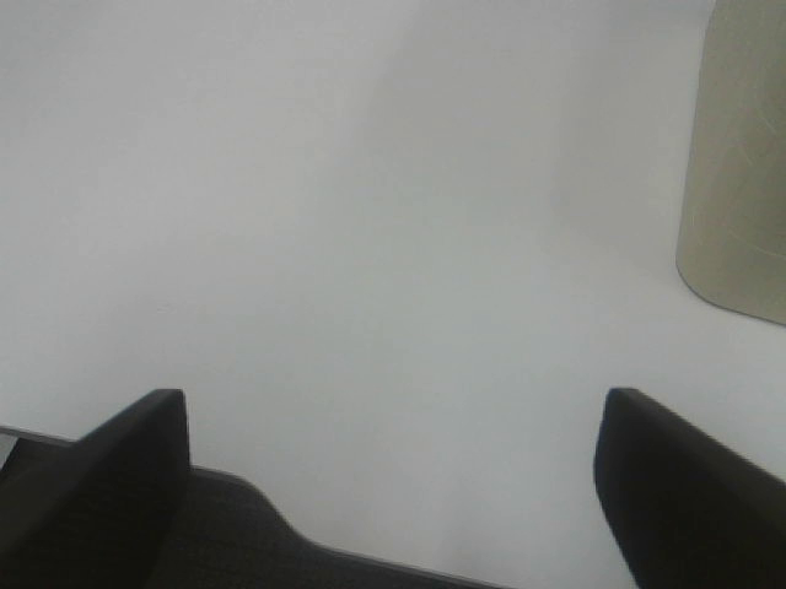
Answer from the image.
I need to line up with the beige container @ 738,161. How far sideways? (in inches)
Right by 7.5 inches.

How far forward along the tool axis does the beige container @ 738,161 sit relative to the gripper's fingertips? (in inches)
About 8.9 inches.

